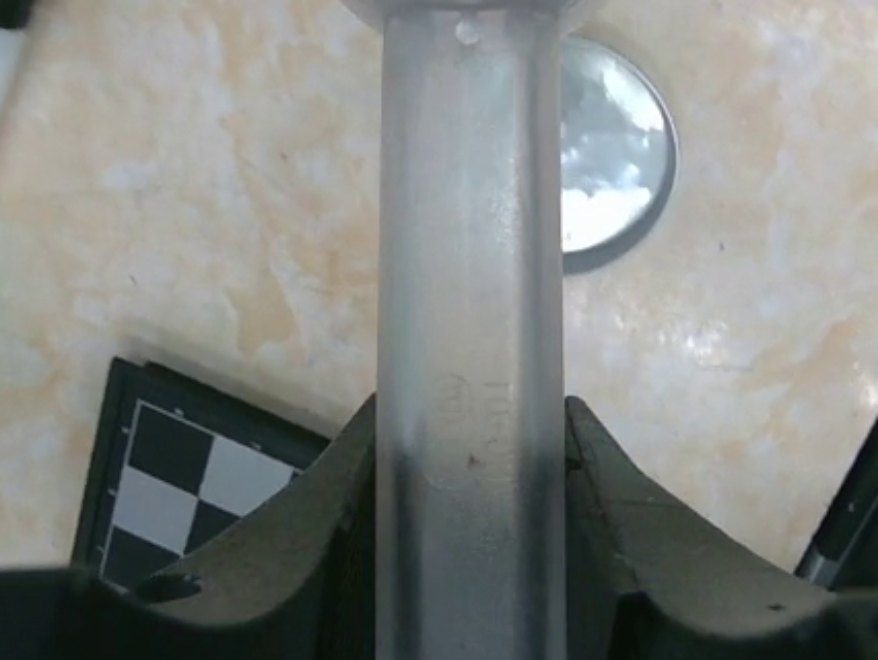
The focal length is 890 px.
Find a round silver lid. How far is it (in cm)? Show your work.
Pixel: (619, 128)
Endpoints: (619, 54), (619, 254)
Size in pixels = 254 - 54 = 200 px
Actual size ~ 7.0 cm
Depth = focal length * actual size / size in pixels = 890 * 7.0 / 200 = 31.1 cm
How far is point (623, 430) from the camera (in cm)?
35.9
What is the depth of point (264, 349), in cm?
37.6
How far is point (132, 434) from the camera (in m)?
0.38
